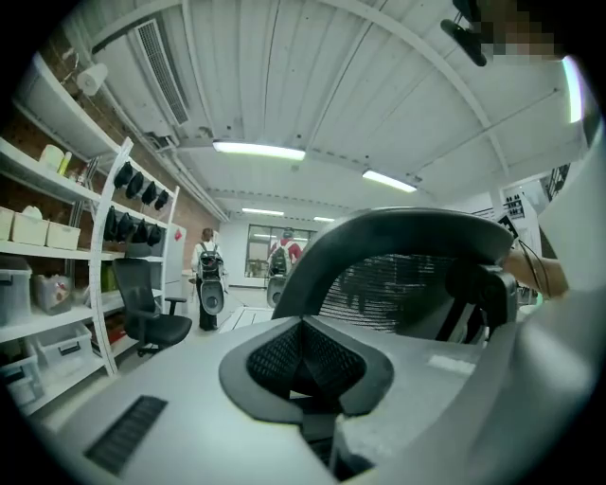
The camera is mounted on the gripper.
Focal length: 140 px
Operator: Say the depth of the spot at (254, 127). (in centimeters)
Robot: 165 cm
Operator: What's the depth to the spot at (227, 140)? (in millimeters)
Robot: 1471 mm
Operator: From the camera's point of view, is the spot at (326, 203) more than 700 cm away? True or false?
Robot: False
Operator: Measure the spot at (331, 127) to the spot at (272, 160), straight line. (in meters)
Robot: 1.27 m
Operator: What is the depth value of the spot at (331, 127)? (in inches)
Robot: 65 in
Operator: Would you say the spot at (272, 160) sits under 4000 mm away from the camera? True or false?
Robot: True
